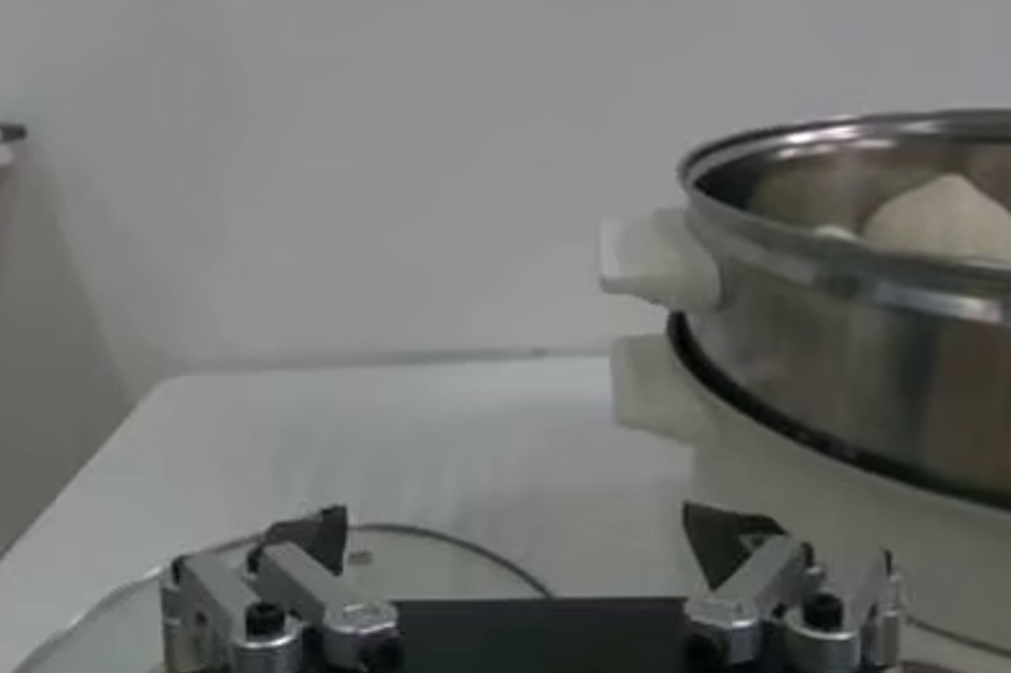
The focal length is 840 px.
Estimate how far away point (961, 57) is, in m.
0.62
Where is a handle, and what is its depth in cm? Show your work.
Location: (656, 267)
Endpoints: (600, 261), (715, 261)
Size in the image = 715 - 600 = 115 px
Real size ~ 4.6 cm
Distance from the camera = focal length * real size / size in the image = 840 * 4.6 / 115 = 33.6 cm
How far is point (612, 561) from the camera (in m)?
0.47
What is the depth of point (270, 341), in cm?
74.0
